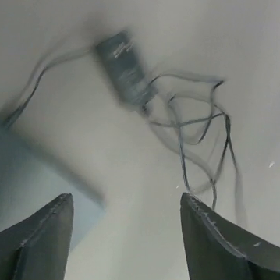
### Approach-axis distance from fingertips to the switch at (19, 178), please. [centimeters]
Close to 10.6 cm.

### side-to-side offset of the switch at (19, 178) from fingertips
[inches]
My estimate is 4.3 in to the left.

